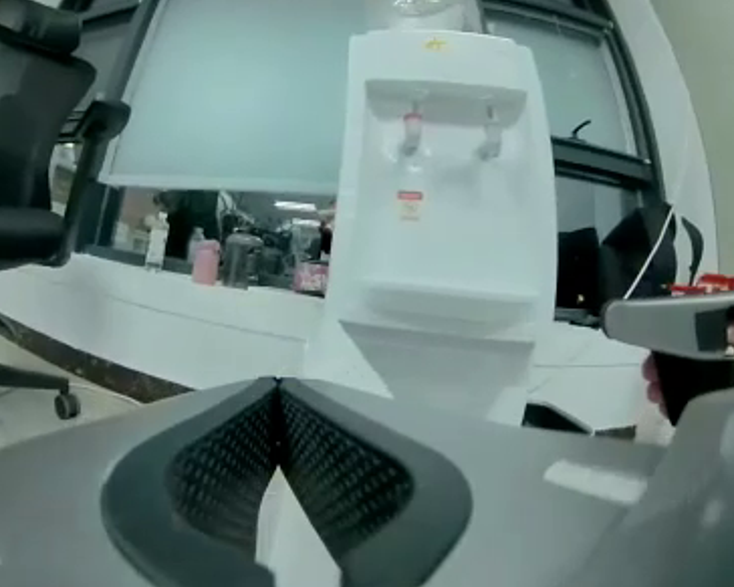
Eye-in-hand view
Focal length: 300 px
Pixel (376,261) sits 0.409 m from the camera.
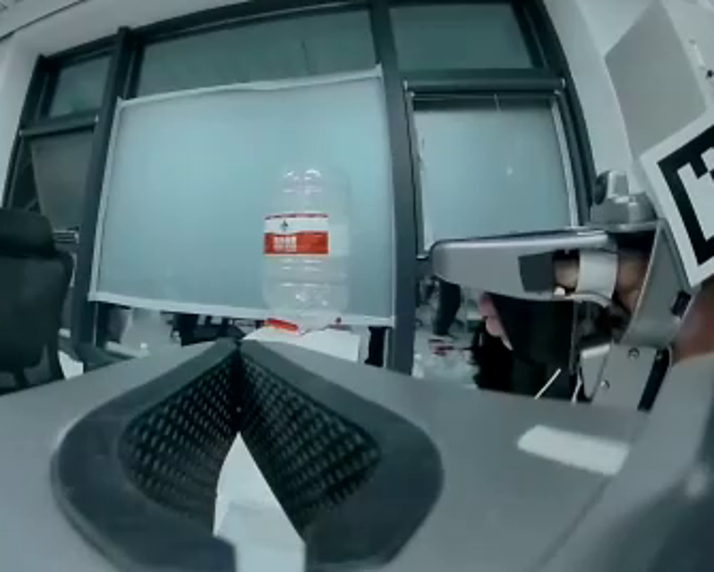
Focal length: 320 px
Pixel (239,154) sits 1.406 m from the camera.
